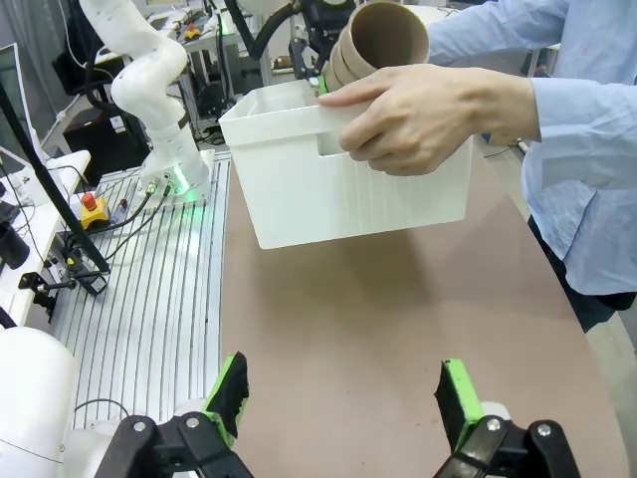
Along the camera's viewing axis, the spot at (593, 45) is 34.0 cm out.
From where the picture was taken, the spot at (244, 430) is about 43.8 cm away.
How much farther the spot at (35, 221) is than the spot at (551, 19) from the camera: 35.8 cm.
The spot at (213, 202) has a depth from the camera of 93.3 cm.
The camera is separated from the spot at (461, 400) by 9.4 cm.
